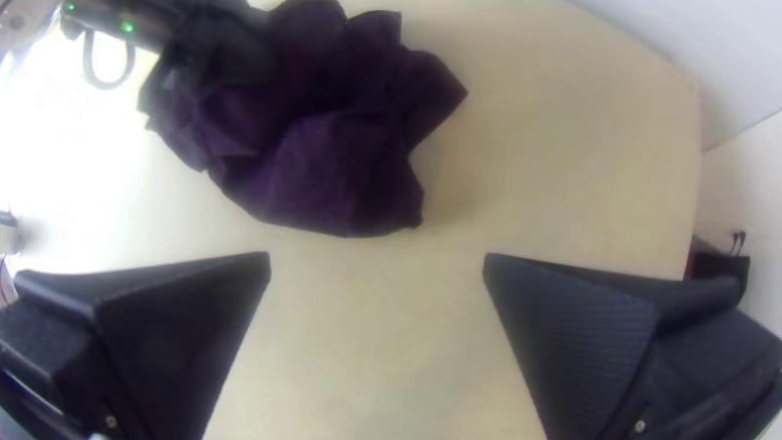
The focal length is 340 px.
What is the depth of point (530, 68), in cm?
33.8
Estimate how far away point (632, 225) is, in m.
0.288
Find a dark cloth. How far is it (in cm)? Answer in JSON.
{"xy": [300, 140], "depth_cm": 25.5}
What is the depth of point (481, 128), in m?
0.325
